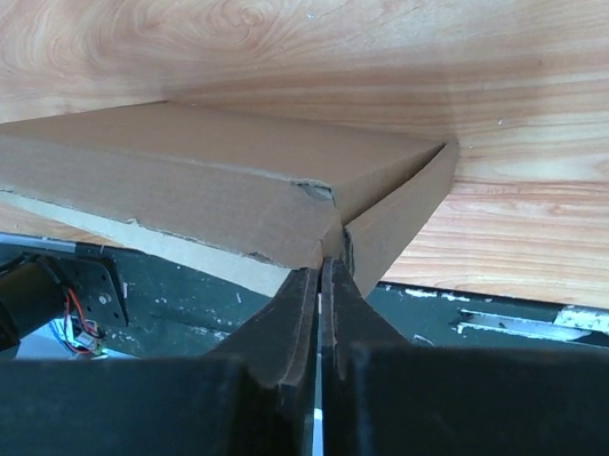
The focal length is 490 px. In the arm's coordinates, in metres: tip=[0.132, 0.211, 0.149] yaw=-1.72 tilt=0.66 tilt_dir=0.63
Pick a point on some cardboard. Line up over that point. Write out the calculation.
Cardboard: at (241, 194)
Where the gripper would land: (436, 152)
Offset right in the image ≈ -0.030 m
Offset up in the image ≈ 0.017 m (measured in the arm's xy plane; from this camera angle, the point appears below the landing spot)
Image right, in the arm's axes = (cos(yaw), sin(yaw)) = (cos(-1.72), sin(-1.72)) = (-0.149, -0.989)
Image up, in the arm's axes = (-sin(yaw), cos(yaw)) = (0.989, -0.149)
Move = offset right × image right + offset up × image up = -0.030 × (-0.149, -0.989) + 0.017 × (0.989, -0.149) = (0.021, 0.027) m
Goal = tip + move = (0.132, 0.211) + (0.021, 0.027) = (0.153, 0.238) m
Length of the move = √(0.021² + 0.027²) = 0.034 m
Lined up already (within 0.02 m)? 0.034 ≥ 0.02, so no
